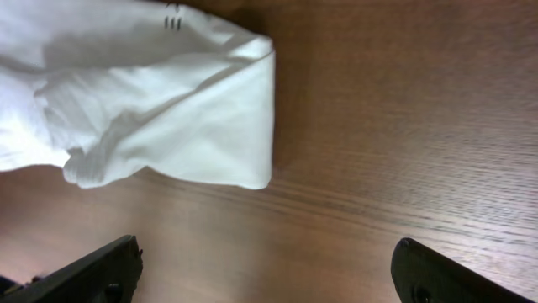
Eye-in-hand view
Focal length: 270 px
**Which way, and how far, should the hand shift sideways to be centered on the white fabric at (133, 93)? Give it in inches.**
For the white fabric at (133, 93): 4.4 in to the left.

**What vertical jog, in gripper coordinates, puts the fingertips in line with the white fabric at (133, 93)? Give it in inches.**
The up/down move of the end effector in its own frame that lines it up with the white fabric at (133, 93) is 0.8 in up.

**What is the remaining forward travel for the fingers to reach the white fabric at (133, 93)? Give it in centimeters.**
Looks like 15.2 cm.

